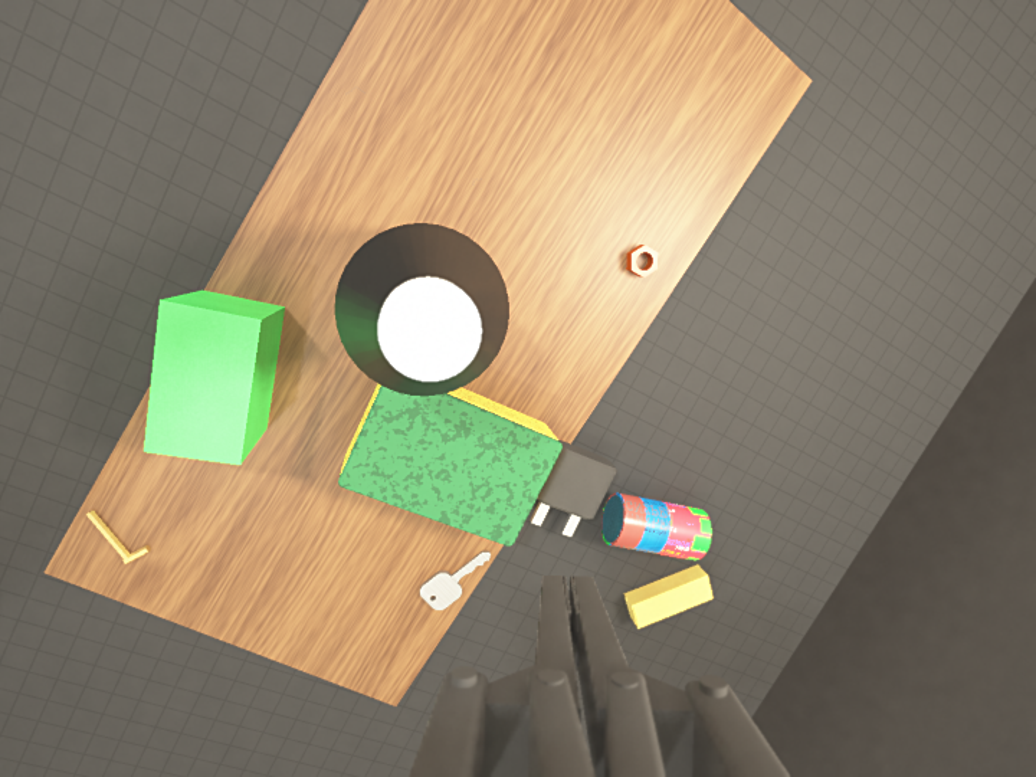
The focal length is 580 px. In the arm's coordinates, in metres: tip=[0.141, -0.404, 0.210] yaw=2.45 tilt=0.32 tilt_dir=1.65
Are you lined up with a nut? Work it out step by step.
Nut: at (648, 266)
Where the gripper would land: (488, 429)
Offset right in the image: about 0.100 m
Offset up in the image: about 0.084 m
Image right, in the arm's axes = (cos(yaw), sin(yaw)) = (cos(2.45), sin(2.45)) = (-0.770, 0.638)
Image up, in the arm's axes = (-sin(yaw), cos(yaw)) = (-0.638, -0.770)
Move = offset right * image right + offset up * image up = 0.100 * (-0.770, 0.638) + 0.084 * (-0.638, -0.770) = (-0.131, -0.001) m
Goal = tip + move = (0.141, -0.404) + (-0.131, -0.001) = (0.010, -0.405) m
Length of the move = sqrt((-0.131)^2 + (-0.001)^2) = 0.131 m
Lined up (within 0.02 m)? 0.131 >= 0.02, so no
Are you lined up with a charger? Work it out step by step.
Charger: at (574, 487)
Where the gripper would land: (488, 429)
Offset right in the image: about 0.055 m
Offset up in the image: about -0.044 m
Image right, in the arm's axes = (cos(yaw), sin(yaw)) = (cos(2.45), sin(2.45)) = (-0.770, 0.638)
Image up, in the arm's axes = (-sin(yaw), cos(yaw)) = (-0.638, -0.770)
Move = offset right * image right + offset up * image up = 0.055 * (-0.770, 0.638) + (-0.044) * (-0.638, -0.770) = (-0.014, 0.069) m
Goal = tip + move = (0.141, -0.404) + (-0.014, 0.069) = (0.127, -0.335) m
Length of the move = sqrt((-0.014)^2 + 0.069^2) = 0.070 m
Lined up (within 0.02 m)? 0.070 >= 0.02, so no
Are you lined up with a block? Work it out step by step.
Block: at (212, 376)
Where the gripper would land: (488, 429)
Offset right in the image: about -0.127 m
Offset up in the image: about 0.038 m
Image right, in the arm's axes = (cos(yaw), sin(yaw)) = (cos(2.45), sin(2.45)) = (-0.770, 0.638)
Image up, in the arm's axes = (-sin(yaw), cos(yaw)) = (-0.638, -0.770)
Move = offset right * image right + offset up * image up = -0.127 * (-0.770, 0.638) + 0.038 * (-0.638, -0.770) = (0.074, -0.110) m
Goal = tip + move = (0.141, -0.404) + (0.074, -0.110) = (0.215, -0.514) m
Length of the move = sqrt(0.074^2 + (-0.110)^2) = 0.133 m
Lined up (within 0.02 m)? 0.133 >= 0.02, so no
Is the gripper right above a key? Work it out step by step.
Key: at (449, 583)
Where the gripper would land: (488, 429)
Offset right in the image: about -0.020 m
Offset up in the image: about -0.112 m
Image right, in the arm's axes = (cos(yaw), sin(yaw)) = (cos(2.45), sin(2.45)) = (-0.770, 0.638)
Image up, in the arm's axes = (-sin(yaw), cos(yaw)) = (-0.638, -0.770)
Move = offset right * image right + offset up * image up = -0.020 * (-0.770, 0.638) + (-0.112) * (-0.638, -0.770) = (0.087, 0.073) m
Goal = tip + move = (0.141, -0.404) + (0.087, 0.073) = (0.228, -0.331) m
Length of the move = sqrt(0.087^2 + 0.073^2) = 0.114 m
Lined up (within 0.02 m)? 0.114 >= 0.02, so no
